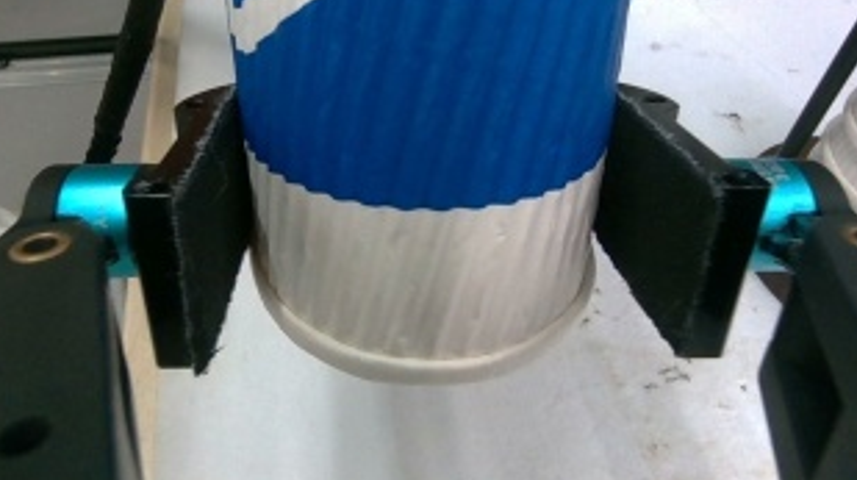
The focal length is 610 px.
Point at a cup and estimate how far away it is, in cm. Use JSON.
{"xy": [436, 37], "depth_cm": 7.2}
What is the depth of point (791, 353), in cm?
7.1
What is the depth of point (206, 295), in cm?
8.3
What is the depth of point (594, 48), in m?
0.079
